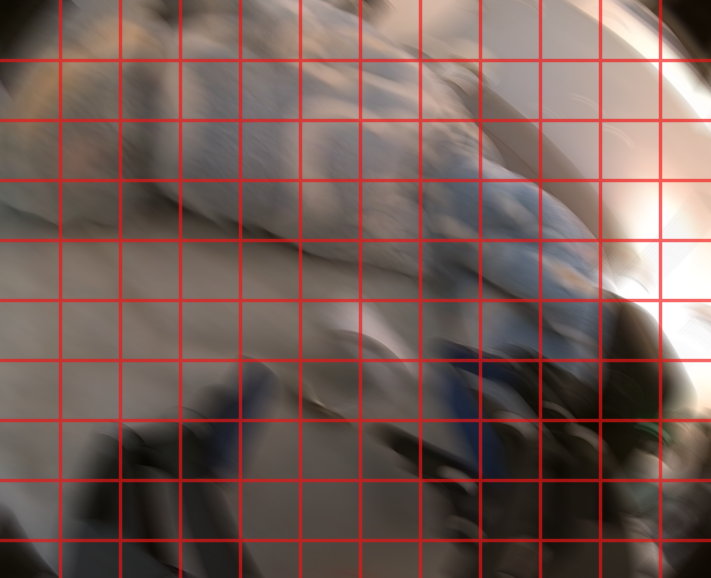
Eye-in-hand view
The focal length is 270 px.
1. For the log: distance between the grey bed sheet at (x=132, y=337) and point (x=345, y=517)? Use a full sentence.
The direct distance between the grey bed sheet at (x=132, y=337) and point (x=345, y=517) works out to 0.135 m.
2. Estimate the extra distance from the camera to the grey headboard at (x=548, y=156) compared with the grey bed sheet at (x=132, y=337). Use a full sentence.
The grey headboard at (x=548, y=156) sits deeper in the scene than the grey bed sheet at (x=132, y=337), by 1.127 m.
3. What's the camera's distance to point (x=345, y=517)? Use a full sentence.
From where the picture was taken, point (x=345, y=517) is about 0.103 m away.
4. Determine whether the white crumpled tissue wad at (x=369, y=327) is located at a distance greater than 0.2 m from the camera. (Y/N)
N
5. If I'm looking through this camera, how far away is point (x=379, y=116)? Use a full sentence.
The distance between the lens and point (x=379, y=116) is 0.166 m.
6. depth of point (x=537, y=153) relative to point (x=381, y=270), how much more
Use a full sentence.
The distance from the camera to point (x=537, y=153) exceeds that to point (x=381, y=270) by 0.982 m.
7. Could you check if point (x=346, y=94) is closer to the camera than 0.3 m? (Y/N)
Y
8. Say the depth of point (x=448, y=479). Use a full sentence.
Along the camera's viewing axis, point (x=448, y=479) is 0.104 m out.
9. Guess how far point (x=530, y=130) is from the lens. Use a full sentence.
The image puts point (x=530, y=130) at a depth of 1.270 m.
